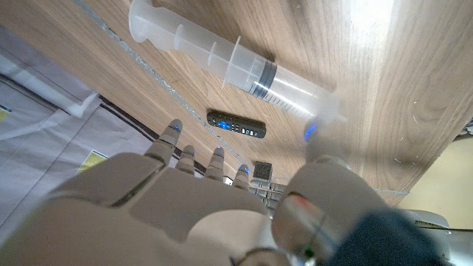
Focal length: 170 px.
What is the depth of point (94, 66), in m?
0.36
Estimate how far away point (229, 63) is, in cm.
19.8
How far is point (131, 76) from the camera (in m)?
0.35
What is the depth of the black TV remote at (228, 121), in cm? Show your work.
Physical span ≈ 13.0 cm
Edges: (207, 116), (265, 131)
Span in pixels = √((265 - 207)² + (131 - 116)²) = 60 px
Distance from the camera = focal length · physical span / span in pixels = 170 · 13.0 / 60 = 36.8 cm
